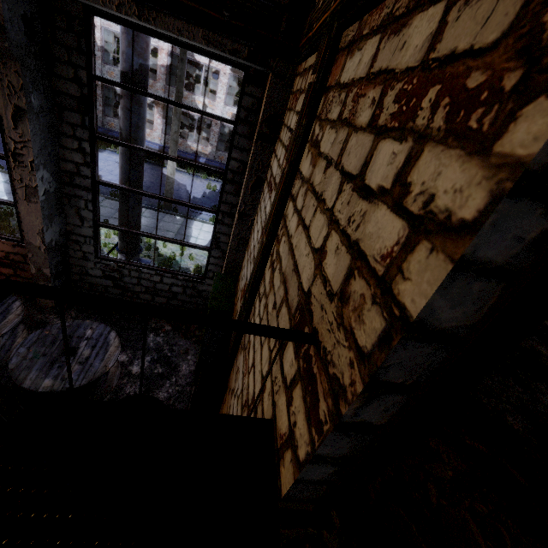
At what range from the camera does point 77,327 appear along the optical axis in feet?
17.4

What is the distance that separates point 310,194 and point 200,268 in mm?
9524

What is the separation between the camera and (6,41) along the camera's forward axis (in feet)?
13.5

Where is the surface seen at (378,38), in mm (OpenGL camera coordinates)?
(581, 1314, -1531)

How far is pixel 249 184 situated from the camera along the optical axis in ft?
18.6

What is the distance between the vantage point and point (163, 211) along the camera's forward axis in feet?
48.6

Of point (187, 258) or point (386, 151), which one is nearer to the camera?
point (386, 151)

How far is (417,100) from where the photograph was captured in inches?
40.8

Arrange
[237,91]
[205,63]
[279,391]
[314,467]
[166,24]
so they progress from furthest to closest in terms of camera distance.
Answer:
[237,91], [205,63], [166,24], [279,391], [314,467]

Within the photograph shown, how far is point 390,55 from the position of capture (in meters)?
1.34

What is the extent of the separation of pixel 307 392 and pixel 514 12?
1538mm

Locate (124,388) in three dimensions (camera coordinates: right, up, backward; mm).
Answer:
(-3332, -2549, -6109)

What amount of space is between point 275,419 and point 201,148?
2556 centimetres

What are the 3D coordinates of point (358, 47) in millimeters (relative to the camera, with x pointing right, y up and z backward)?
(561, 1507, -1823)

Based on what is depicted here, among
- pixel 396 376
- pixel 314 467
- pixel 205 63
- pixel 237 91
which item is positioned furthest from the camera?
pixel 237 91

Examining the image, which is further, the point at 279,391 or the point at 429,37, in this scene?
the point at 279,391

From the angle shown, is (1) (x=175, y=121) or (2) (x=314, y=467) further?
(1) (x=175, y=121)

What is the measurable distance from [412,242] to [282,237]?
6.65 feet

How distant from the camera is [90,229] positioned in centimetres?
677

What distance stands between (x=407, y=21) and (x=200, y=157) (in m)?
24.2

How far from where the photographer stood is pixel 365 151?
4.53 ft

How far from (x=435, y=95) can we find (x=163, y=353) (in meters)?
7.47

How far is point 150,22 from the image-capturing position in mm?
4113
